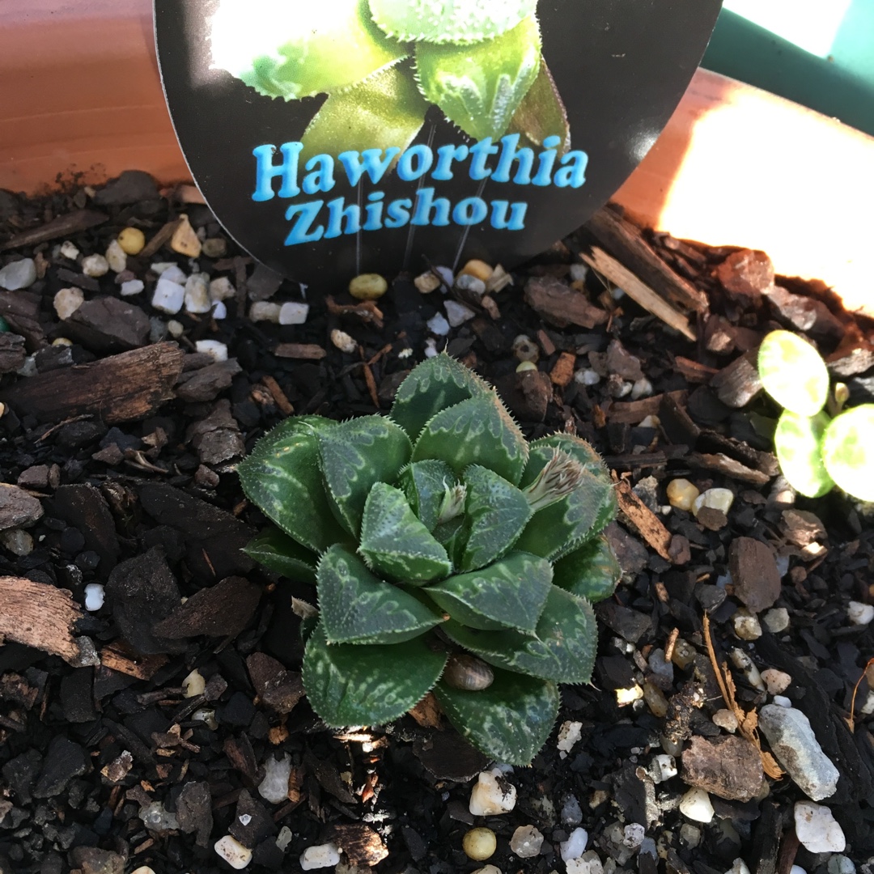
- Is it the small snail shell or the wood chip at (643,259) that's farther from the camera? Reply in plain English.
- Between the wood chip at (643,259) and the small snail shell, the one that lies farther from the camera is the wood chip.
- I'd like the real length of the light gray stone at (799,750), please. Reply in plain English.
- At its longest, the light gray stone at (799,750) measures roughly 0.016 m.
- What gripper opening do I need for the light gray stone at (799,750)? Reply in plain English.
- Side to side, the width of the light gray stone at (799,750) is about 0.006 m.
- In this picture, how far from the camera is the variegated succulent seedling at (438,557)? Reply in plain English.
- Judging by eye, the variegated succulent seedling at (438,557) is 0.153 m from the camera.
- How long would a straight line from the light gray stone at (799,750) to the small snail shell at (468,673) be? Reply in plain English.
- The Euclidean distance from the light gray stone at (799,750) to the small snail shell at (468,673) measures 0.054 m.
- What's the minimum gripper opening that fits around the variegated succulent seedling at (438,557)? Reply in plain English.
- The width across the variegated succulent seedling at (438,557) works out to 0.047 m.
